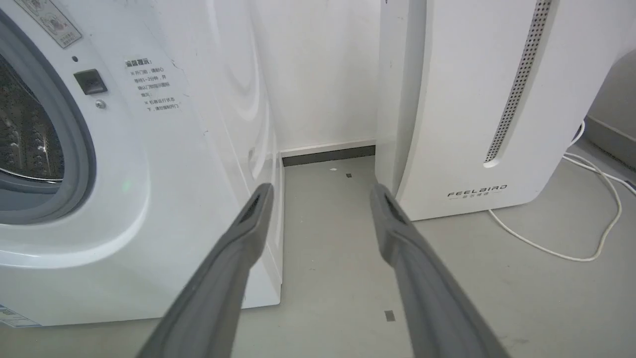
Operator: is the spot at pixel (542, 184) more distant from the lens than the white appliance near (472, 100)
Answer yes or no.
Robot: Yes
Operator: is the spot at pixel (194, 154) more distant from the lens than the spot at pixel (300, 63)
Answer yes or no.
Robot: No
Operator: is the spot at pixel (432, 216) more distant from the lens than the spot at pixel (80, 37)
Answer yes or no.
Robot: Yes
